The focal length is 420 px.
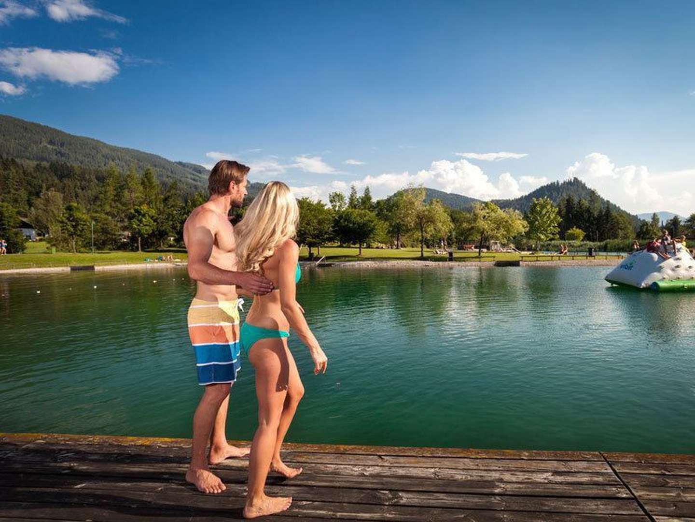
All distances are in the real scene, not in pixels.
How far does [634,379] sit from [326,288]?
25.3 meters

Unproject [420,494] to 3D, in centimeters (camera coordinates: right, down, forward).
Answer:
(65, 209, 376)

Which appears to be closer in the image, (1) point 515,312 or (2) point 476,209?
(1) point 515,312

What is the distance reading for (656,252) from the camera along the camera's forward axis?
104 feet

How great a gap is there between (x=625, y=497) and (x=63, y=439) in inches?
237

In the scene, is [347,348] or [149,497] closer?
[149,497]

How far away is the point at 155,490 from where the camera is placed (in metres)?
3.92

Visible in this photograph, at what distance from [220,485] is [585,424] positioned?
7689 mm

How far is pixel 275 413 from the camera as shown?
366 cm

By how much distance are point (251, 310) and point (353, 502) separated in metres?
1.89

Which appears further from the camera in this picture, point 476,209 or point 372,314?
point 476,209

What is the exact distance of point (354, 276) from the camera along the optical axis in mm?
47500

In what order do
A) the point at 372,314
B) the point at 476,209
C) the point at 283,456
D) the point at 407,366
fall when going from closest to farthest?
the point at 283,456
the point at 407,366
the point at 372,314
the point at 476,209

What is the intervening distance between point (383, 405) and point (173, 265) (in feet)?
227

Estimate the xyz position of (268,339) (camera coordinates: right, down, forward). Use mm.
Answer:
(-686, 678, 3633)

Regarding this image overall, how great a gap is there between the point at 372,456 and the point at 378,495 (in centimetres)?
77

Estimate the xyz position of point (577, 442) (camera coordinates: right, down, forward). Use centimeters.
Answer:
(426, 335, 778)

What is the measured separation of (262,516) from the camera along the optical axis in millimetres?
3512

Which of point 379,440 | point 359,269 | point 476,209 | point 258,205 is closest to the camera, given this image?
point 258,205

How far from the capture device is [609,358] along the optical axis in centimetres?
1338

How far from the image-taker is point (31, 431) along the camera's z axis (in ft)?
27.9

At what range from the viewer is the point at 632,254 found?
34.4 metres

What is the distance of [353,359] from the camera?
45.0ft
